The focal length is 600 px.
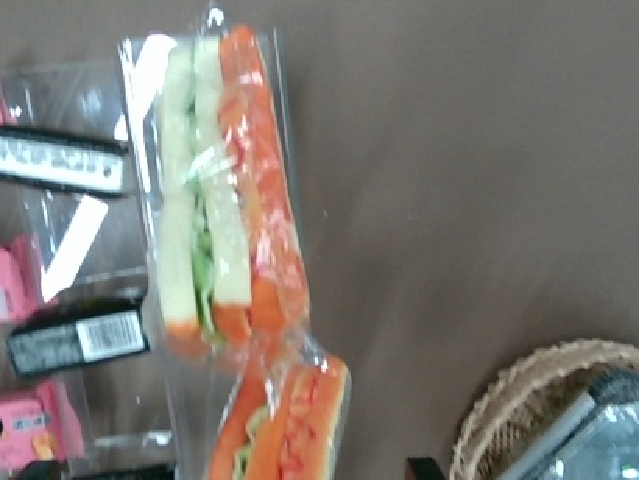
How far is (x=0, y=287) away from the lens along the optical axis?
14.54 inches

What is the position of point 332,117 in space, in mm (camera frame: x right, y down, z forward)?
(9, -89, 443)

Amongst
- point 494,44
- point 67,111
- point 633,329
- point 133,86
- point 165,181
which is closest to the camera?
point 165,181

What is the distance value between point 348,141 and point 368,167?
25 mm

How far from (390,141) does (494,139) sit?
0.079 meters

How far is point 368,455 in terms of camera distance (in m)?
0.491

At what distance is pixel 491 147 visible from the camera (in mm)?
460

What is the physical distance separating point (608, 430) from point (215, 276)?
14.71 inches

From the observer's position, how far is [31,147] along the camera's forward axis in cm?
28.6

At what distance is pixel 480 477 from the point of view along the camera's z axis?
446 mm

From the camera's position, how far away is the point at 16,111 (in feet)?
1.357

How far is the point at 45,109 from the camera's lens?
0.417m

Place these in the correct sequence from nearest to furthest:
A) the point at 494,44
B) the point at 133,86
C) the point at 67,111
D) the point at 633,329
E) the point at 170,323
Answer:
1. the point at 170,323
2. the point at 133,86
3. the point at 67,111
4. the point at 494,44
5. the point at 633,329

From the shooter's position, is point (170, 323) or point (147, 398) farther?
point (147, 398)

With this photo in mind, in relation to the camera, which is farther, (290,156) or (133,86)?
(290,156)

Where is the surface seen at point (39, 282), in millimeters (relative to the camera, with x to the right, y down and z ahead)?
(-187, 29, 388)

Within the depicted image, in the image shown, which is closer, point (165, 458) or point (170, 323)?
point (170, 323)

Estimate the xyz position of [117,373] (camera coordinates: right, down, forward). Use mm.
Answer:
(-156, 103, 450)

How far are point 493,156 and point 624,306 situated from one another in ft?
0.539

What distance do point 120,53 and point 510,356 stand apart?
0.372 m

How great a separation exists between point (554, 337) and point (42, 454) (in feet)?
1.294

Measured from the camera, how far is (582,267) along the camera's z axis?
0.483 m

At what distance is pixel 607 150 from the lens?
0.470 meters
